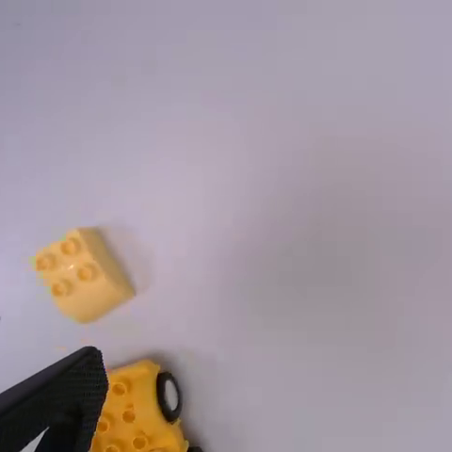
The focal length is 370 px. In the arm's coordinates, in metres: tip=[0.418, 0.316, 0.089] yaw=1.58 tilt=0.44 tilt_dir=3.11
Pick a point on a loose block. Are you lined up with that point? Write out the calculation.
Loose block: at (84, 275)
Where the gripper would land: (277, 286)
Gap right in the image ≈ -0.103 m
Gap up in the image ≈ 0.010 m
Image right, in the arm's axes = (cos(yaw), sin(yaw)) = (cos(1.58), sin(1.58)) = (-0.009, 1.000)
Image up, in the arm's axes = (-sin(yaw), cos(yaw)) = (-1.000, -0.009)
Move = gap right × image right + gap up × image up = -0.103 × (-0.009, 1.000) + 0.010 × (-1.000, -0.009) = (-0.009, -0.103) m
Target = tip + move = (0.418, 0.316) + (-0.009, -0.103) = (0.409, 0.213) m
Length of the move = √((-0.009)² + (-0.103)²) = 0.103 m
Lined up (within 0.02 m)? 0.103 ≥ 0.02, so no
